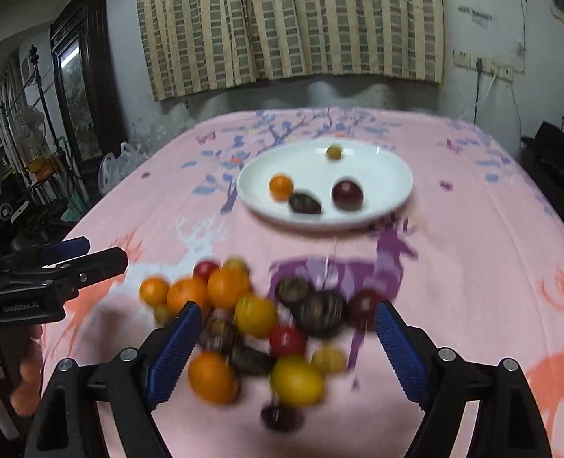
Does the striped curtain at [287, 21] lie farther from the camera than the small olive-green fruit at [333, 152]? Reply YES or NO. YES
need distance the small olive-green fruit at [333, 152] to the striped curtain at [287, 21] 0.762 metres
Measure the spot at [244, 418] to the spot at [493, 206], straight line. 0.412 metres
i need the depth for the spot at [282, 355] 0.171 metres
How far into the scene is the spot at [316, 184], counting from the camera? 0.381 metres
